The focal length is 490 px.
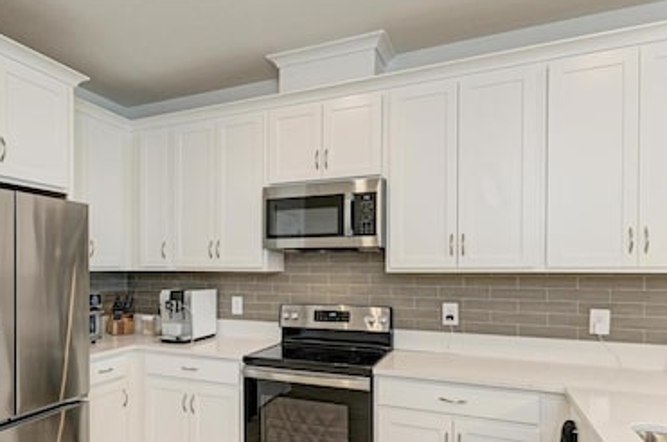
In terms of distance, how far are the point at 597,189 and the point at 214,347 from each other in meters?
2.16

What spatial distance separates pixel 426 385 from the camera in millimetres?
2385

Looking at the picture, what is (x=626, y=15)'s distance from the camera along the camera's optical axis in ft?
9.42

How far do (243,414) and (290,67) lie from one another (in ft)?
6.84

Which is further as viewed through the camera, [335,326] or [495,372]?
[335,326]

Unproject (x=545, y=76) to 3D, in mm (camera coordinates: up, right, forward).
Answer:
(662, 963, 2624)

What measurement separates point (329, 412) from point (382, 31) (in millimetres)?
2057

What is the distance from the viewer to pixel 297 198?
295 cm

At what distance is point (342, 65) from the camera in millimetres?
3011

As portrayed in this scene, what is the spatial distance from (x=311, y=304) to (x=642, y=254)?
1.71 metres

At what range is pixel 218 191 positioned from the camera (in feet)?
10.4

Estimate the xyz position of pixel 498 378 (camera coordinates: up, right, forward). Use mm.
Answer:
(-717, 720, 2314)

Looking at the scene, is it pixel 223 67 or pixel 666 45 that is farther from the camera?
pixel 223 67

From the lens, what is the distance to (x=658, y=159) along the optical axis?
8.06 ft

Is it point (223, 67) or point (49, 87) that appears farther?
point (223, 67)

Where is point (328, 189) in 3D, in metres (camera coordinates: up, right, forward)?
(0.17, -0.05, 2.89)

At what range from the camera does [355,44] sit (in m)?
2.96

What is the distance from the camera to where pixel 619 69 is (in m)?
2.53

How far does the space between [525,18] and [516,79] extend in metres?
0.44

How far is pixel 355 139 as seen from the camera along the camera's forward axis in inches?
114

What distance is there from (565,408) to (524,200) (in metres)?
0.97
